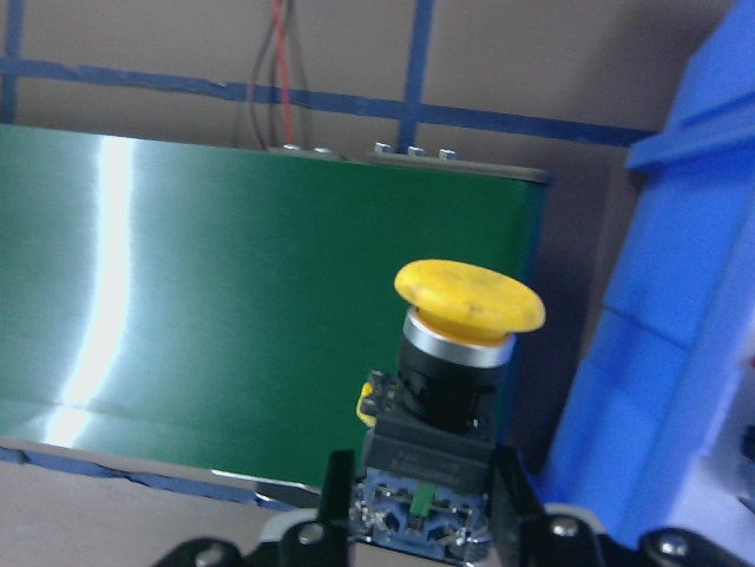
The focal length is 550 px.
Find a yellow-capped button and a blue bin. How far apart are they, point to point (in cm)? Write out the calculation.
Yellow-capped button: at (470, 304), depth ~ 14.2 cm
Blue bin: at (658, 377), depth ~ 22.3 cm
Difference across the image ~ 9.6 cm
Depth difference = 22.3 - 14.2 = 8.1 cm
Distance = sqrt(difference across the image**2 + depth difference**2) = sqrt(9.6**2 + 8.1**2) = 12.6 cm
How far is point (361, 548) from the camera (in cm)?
16.5
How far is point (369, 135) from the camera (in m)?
0.30
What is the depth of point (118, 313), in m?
0.25
